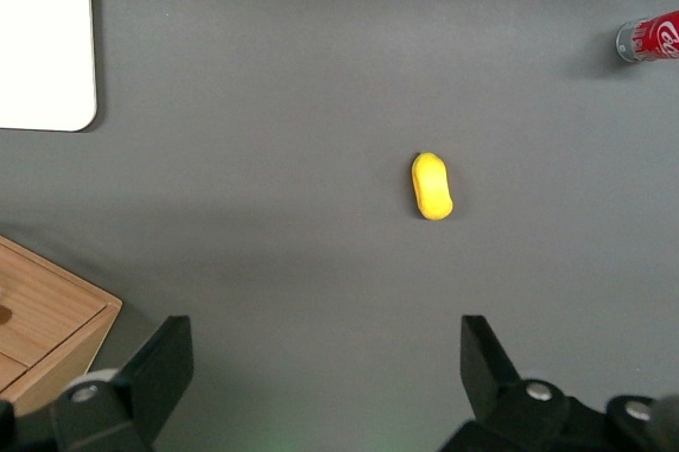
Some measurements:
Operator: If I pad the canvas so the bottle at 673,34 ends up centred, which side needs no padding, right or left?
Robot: left
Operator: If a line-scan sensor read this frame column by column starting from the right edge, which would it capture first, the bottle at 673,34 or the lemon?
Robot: the bottle
